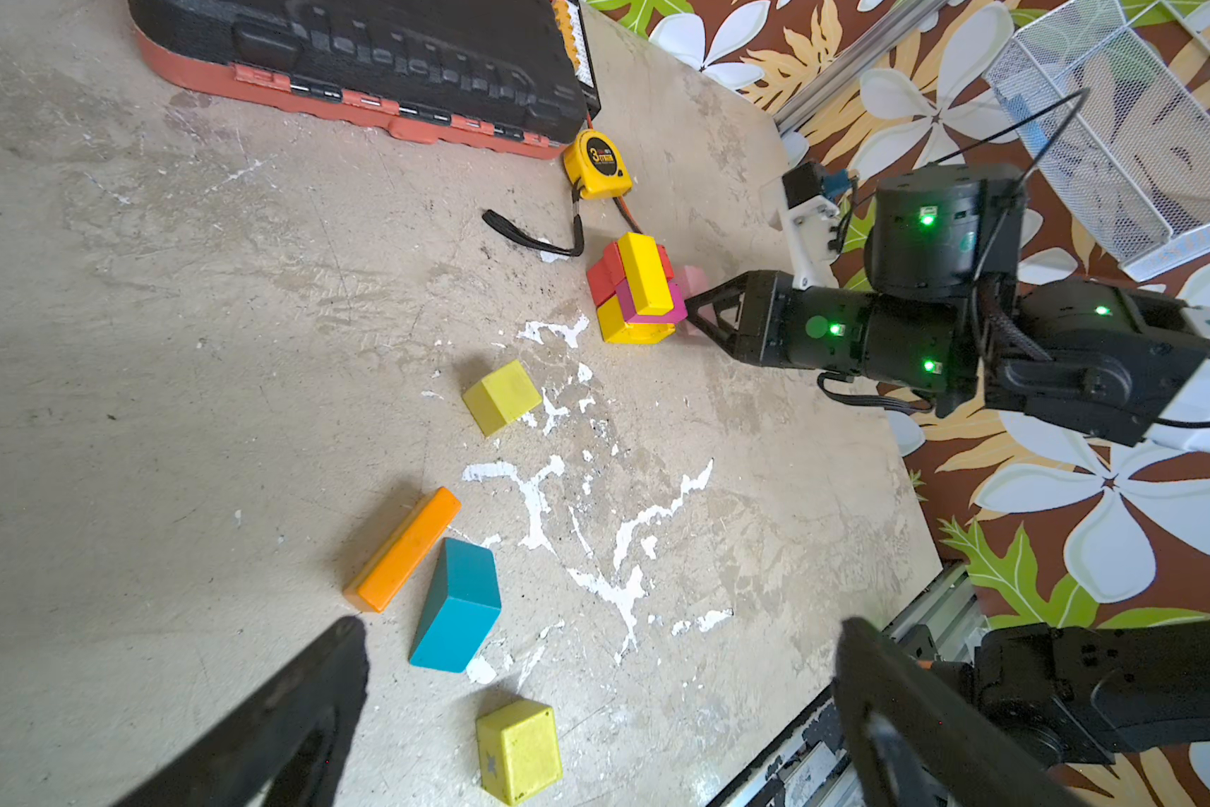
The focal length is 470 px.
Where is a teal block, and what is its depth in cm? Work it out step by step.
Pixel: (456, 604)
Edge pixels: (426, 600), (496, 620)
Size in the image = sqrt((496 - 426)^2 + (620 - 600)^2) = 73 px
Actual size: about 3.6 cm
Depth = focal length * actual size / size in the image = 470 * 3.6 / 73 = 23.2 cm
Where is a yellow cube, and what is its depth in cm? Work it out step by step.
Pixel: (520, 750)
Edge pixels: (479, 758), (558, 746)
Size in the image = sqrt((558 - 479)^2 + (758 - 746)^2) = 80 px
Actual size: about 3.9 cm
Depth = focal length * actual size / size in the image = 470 * 3.9 / 80 = 22.9 cm
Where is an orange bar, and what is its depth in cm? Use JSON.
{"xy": [404, 550], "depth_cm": 22.1}
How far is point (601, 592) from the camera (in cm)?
31.0
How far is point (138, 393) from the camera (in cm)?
20.3
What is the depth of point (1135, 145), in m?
0.55
